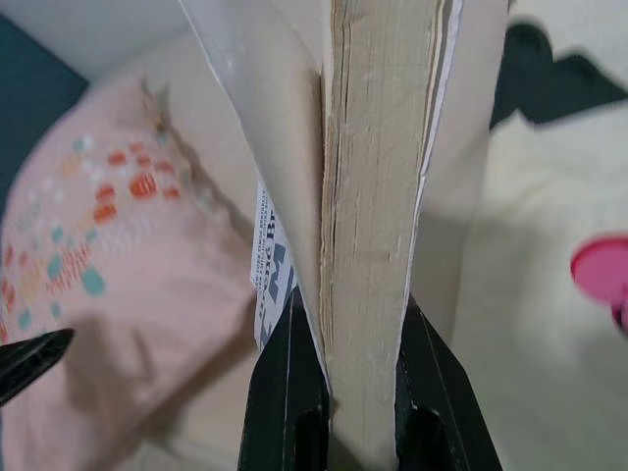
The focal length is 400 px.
the spot at pixel column 72, row 392 further than 0.21 metres from cam
yes
The page block located at column 378, row 215 — depth? (in m) Just the number.
0.067
Estimate the camera's range to the spot at pixel column 168, row 296. (in m) Just the number.
0.393
